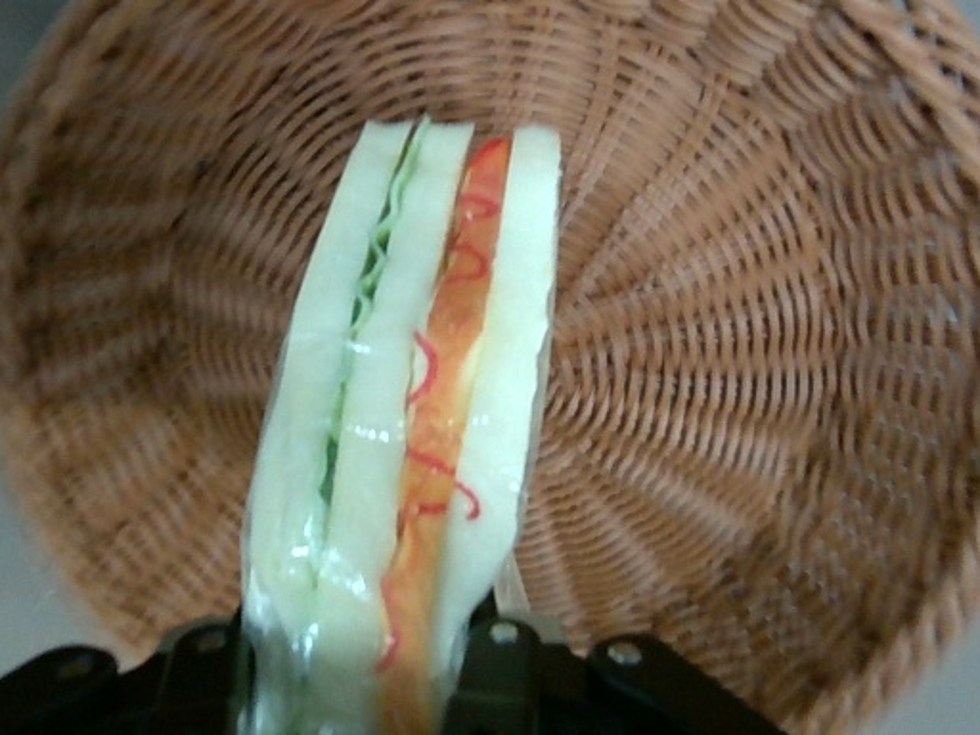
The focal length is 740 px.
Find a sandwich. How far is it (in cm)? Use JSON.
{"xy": [400, 423], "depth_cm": 12.3}
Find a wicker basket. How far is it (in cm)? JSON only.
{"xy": [812, 353], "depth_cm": 22.3}
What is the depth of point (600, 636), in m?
0.248
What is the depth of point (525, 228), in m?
0.139
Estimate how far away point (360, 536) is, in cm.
11.8
